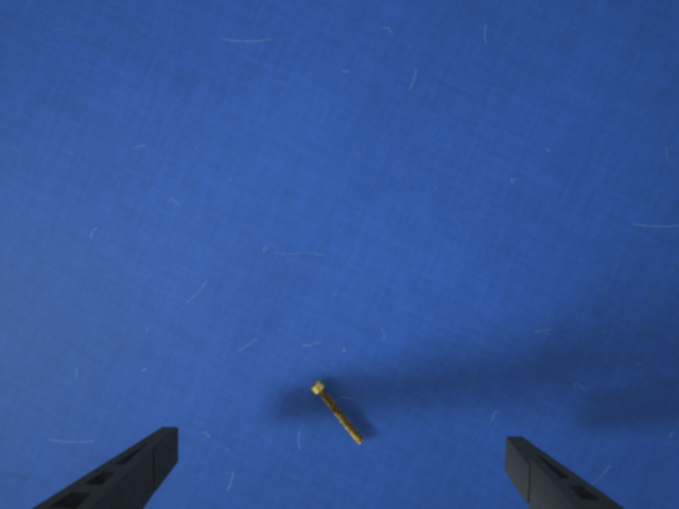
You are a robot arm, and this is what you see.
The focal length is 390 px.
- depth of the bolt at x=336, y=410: 5 in
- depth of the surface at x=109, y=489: 4 in
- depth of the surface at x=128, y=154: 6 in
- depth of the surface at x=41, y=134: 6 in
